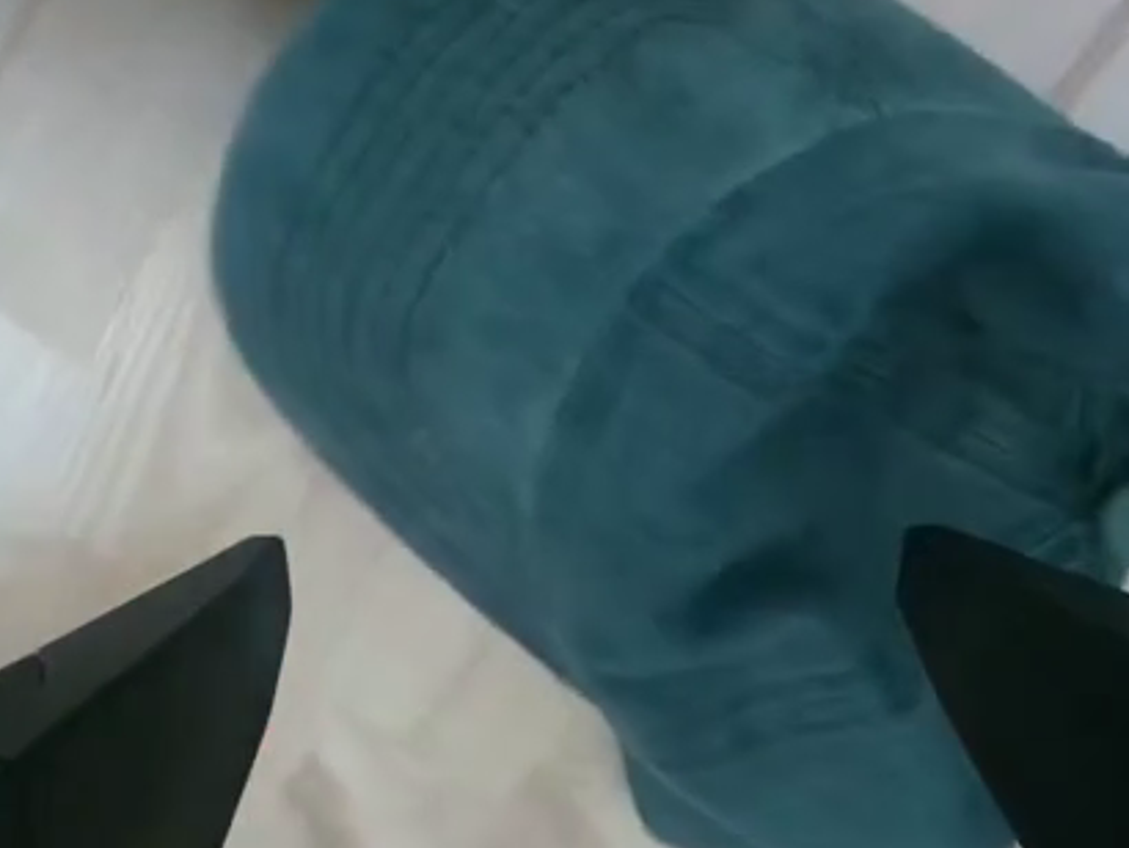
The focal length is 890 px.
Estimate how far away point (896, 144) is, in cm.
13.4
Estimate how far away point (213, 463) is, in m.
0.210
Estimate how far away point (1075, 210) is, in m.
0.127
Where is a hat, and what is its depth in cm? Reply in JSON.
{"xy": [706, 298], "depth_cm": 14.0}
